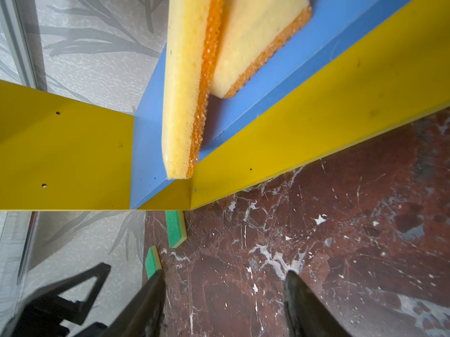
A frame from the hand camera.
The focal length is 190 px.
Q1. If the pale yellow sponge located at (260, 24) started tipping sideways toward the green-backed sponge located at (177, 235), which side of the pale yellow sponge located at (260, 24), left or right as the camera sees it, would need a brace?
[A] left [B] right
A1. [A]

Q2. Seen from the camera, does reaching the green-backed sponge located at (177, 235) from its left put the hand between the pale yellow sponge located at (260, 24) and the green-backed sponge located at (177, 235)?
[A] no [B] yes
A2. [A]

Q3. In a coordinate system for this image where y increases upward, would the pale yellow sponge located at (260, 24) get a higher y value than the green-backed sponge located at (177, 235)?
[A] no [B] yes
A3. [B]

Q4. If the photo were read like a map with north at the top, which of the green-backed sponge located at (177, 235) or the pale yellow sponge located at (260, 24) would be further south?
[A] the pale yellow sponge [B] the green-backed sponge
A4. [B]

